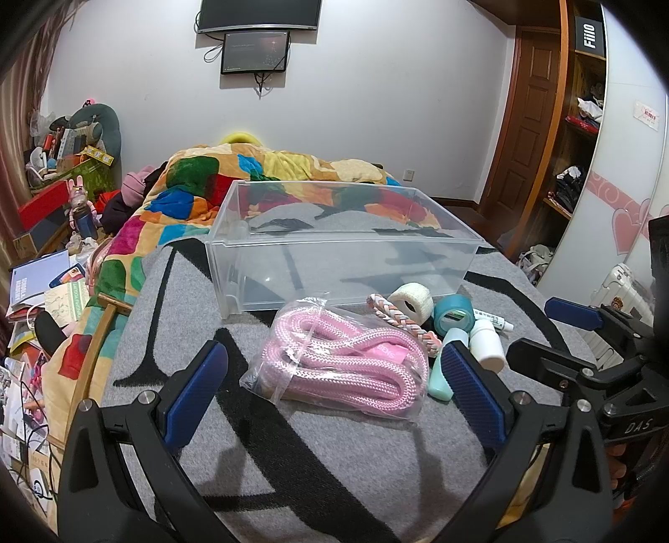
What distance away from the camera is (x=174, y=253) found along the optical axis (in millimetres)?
275

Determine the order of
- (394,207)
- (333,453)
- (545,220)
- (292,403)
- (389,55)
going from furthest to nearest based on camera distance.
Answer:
(389,55)
(545,220)
(394,207)
(292,403)
(333,453)

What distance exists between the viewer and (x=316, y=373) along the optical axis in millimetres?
143

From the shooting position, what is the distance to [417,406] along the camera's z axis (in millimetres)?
155

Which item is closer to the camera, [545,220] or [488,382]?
[488,382]

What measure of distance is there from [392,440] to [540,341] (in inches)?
8.21

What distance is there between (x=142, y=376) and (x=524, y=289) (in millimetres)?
442

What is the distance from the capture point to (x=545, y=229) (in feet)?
3.926

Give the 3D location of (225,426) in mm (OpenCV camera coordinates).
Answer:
(-69, 99, 130)

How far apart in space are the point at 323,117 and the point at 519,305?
1654 mm

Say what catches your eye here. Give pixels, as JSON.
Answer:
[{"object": "bagged pink rope", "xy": [343, 363]}]

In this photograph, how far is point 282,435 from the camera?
0.133 m

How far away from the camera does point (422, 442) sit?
0.133 metres

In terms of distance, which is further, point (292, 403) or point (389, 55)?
point (389, 55)

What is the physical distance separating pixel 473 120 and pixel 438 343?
2.328m

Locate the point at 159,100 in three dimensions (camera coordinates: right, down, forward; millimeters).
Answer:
(-1101, -1068, 1055)

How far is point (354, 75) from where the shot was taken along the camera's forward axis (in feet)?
4.377

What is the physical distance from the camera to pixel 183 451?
4.23 inches
